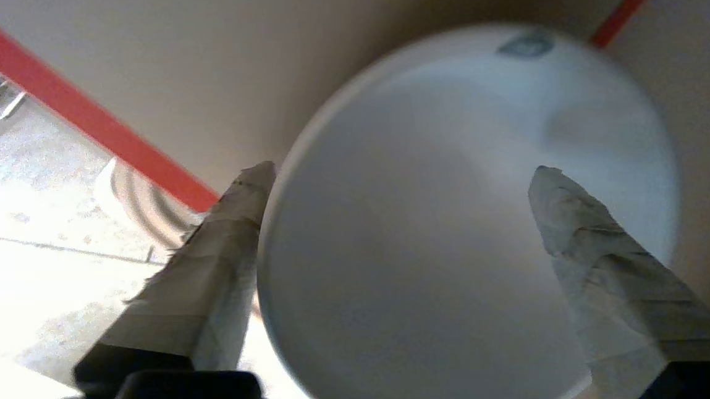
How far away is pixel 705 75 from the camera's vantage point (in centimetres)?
21.8

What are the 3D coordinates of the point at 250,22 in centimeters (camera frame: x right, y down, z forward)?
(-3.3, -5.6, 12.7)

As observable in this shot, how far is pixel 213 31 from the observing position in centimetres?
12.4

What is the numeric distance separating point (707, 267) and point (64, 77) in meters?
0.39

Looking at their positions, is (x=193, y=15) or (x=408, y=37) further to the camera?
(x=408, y=37)

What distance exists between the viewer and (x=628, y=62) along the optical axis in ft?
0.65

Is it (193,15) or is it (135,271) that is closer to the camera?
(193,15)

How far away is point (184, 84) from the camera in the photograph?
0.12 metres

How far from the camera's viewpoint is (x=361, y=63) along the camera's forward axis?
0.465 feet

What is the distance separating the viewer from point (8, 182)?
52.4cm

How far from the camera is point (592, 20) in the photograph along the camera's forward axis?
176 millimetres

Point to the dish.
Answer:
(444, 222)

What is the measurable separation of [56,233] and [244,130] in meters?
0.57

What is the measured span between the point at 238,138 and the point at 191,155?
0.02m

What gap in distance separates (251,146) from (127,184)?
136mm

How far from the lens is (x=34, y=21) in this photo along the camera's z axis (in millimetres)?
109

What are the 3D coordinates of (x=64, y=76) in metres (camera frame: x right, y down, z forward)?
(-0.082, -0.035, 0.116)

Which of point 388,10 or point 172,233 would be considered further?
point 172,233
